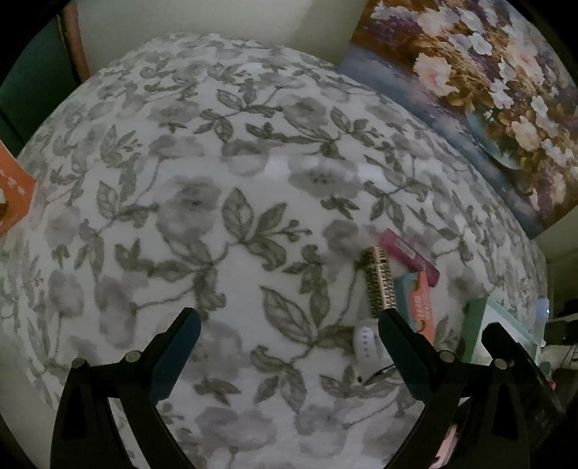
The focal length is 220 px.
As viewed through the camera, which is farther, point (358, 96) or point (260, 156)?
point (358, 96)

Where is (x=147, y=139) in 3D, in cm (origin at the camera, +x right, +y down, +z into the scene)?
(-16.2, -12.5, 19.6)

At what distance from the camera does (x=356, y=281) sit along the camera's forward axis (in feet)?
0.620

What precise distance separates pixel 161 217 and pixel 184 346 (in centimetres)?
13.1

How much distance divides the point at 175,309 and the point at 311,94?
0.312 m

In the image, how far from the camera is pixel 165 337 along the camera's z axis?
0.078m

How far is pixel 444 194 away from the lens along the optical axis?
24.6cm

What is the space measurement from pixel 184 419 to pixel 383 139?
1.246 feet

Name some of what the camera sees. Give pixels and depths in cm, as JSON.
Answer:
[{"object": "floral cloth", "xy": [202, 187], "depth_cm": 18.8}]

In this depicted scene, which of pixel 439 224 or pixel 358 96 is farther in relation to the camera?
pixel 358 96

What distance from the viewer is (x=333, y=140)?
0.234 metres

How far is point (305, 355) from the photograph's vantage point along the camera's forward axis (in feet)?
0.536

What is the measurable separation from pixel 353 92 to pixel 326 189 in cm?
21.2

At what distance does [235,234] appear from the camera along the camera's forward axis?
183mm

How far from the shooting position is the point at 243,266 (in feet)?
0.579

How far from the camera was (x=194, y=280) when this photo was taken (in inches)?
6.54

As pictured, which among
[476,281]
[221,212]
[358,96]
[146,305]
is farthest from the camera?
[358,96]

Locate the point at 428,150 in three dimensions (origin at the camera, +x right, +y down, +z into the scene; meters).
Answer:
(0.217, -0.150, 0.269)
